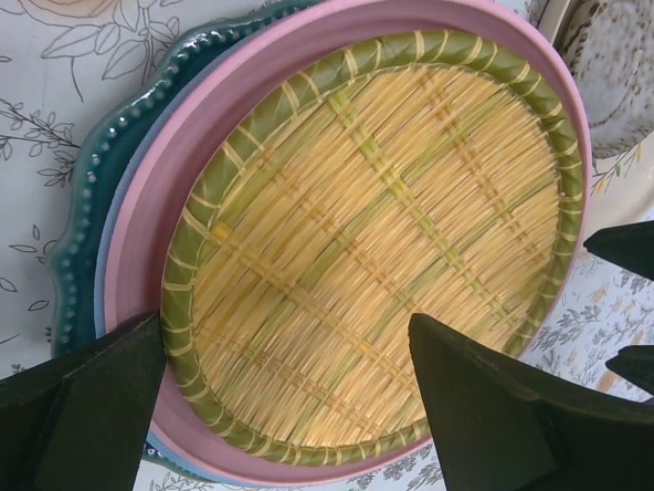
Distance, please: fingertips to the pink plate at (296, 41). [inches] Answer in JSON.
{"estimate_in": 3.4}
